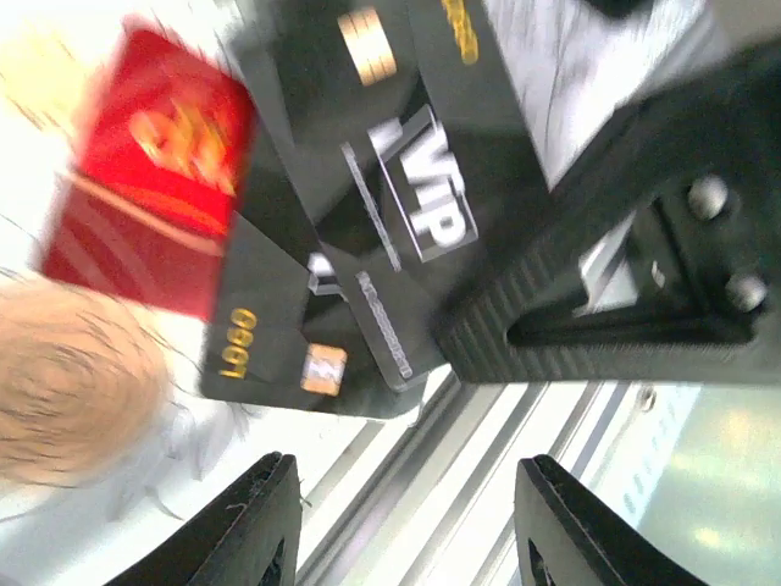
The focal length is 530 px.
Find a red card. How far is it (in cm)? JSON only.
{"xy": [137, 243], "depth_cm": 10.8}
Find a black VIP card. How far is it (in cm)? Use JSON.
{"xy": [421, 189], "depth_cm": 12.2}
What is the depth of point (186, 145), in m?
0.113
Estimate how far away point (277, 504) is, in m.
0.080
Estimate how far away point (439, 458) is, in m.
0.169
